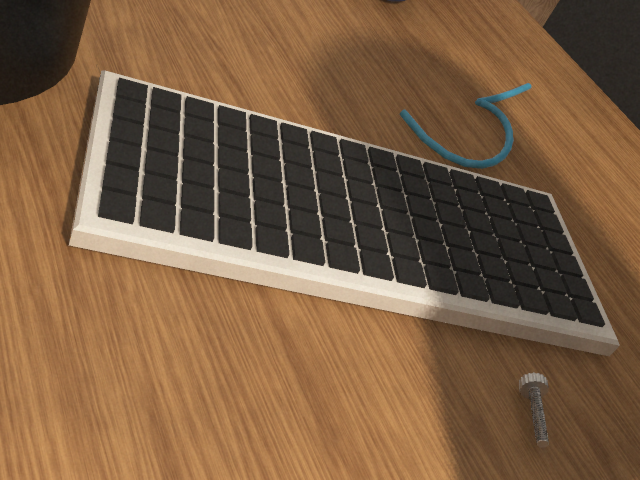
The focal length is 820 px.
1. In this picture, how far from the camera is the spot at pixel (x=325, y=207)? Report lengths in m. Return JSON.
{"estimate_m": 0.440}
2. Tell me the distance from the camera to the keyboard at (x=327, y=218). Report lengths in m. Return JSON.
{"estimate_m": 0.434}
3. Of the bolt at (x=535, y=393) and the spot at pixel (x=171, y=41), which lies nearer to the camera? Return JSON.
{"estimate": "bolt at (x=535, y=393)"}
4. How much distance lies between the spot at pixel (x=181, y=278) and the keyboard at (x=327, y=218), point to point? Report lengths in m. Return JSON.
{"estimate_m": 0.089}
